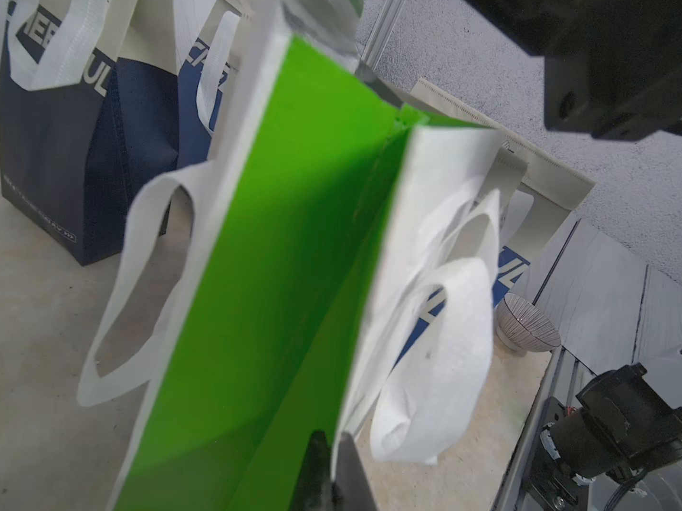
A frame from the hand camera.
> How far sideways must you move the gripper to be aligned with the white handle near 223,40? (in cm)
Around 11.1 centimeters to the left.
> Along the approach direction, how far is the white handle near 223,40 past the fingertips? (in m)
About 0.364 meters.
